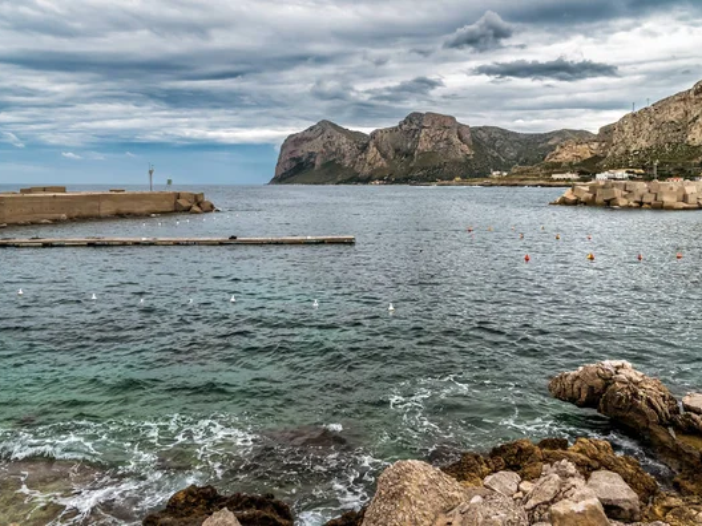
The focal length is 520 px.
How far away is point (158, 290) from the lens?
36.2 metres

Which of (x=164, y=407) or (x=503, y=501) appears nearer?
(x=503, y=501)

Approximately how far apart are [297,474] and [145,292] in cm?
2527

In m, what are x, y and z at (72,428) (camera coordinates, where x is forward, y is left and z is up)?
(16.14, 8.83, -5.25)

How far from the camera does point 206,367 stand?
70.8 ft

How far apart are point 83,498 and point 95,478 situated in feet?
3.03

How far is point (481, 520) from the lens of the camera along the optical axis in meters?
8.55

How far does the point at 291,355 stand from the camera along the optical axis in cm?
2309

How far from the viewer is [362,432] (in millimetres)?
16281

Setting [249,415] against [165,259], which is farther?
[165,259]

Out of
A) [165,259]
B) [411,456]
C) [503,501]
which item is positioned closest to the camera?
[503,501]

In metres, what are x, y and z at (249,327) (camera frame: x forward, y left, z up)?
(27.20, 5.39, -3.41)

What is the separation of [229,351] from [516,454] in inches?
544

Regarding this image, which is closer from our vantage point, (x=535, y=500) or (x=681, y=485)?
(x=535, y=500)

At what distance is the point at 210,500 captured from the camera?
12.1 meters

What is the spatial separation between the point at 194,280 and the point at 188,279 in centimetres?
88

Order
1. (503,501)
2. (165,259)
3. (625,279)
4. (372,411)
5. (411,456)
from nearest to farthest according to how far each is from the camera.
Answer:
1. (503,501)
2. (411,456)
3. (372,411)
4. (625,279)
5. (165,259)

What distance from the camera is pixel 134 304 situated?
1262 inches

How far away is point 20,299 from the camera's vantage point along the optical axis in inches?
1294

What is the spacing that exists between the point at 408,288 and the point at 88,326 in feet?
68.5

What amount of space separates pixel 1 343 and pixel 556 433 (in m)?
24.3

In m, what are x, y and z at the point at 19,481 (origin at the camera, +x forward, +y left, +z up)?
(13.33, 8.71, -5.74)

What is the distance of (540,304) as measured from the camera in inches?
1284
